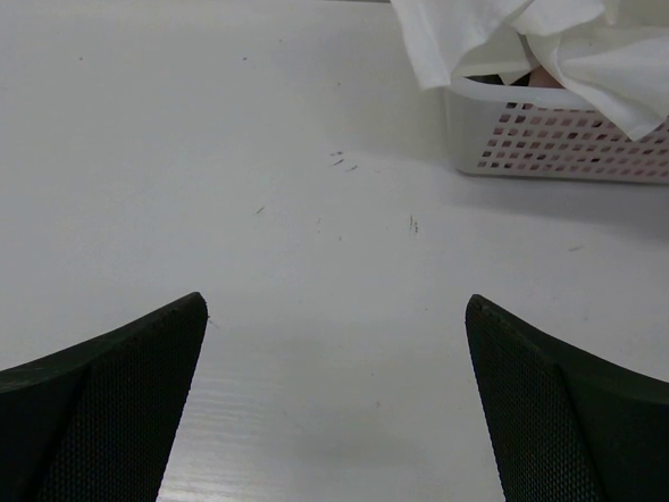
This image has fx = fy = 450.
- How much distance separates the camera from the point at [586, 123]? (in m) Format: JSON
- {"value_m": 0.30}
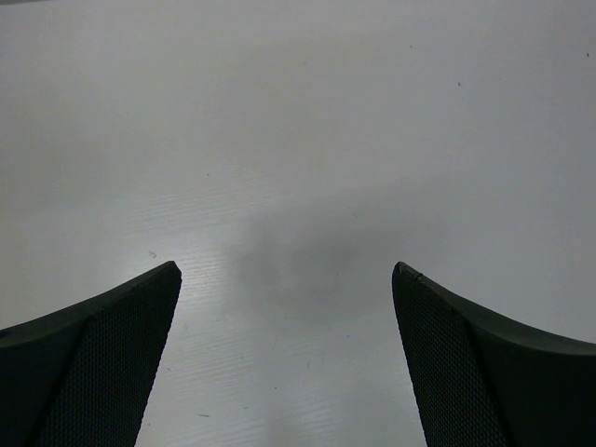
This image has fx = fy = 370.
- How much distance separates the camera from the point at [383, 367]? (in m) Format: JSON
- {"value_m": 0.39}
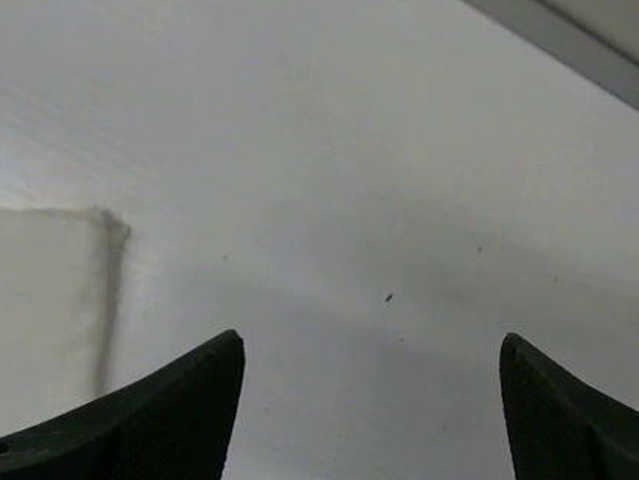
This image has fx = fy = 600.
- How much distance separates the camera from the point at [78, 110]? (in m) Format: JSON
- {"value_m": 0.25}
